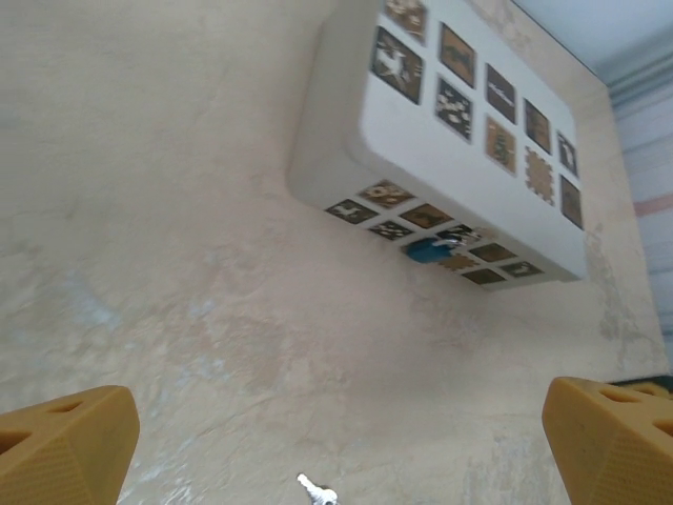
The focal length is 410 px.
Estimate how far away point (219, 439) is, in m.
0.217
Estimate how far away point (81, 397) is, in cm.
8.4
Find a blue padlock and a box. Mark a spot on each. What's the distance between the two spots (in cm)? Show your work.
Blue padlock: at (426, 250), depth ~ 31.0 cm
Box: at (463, 147), depth ~ 26.4 cm
Offset in the image plane ~ 6.8 cm
Depth offset = 31.0 - 26.4 = 4.6 cm
Straight-line distance = sqrt(offset in the image plane**2 + depth offset**2) = sqrt(6.8**2 + 4.6**2) = 8.2 cm
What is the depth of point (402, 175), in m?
0.232
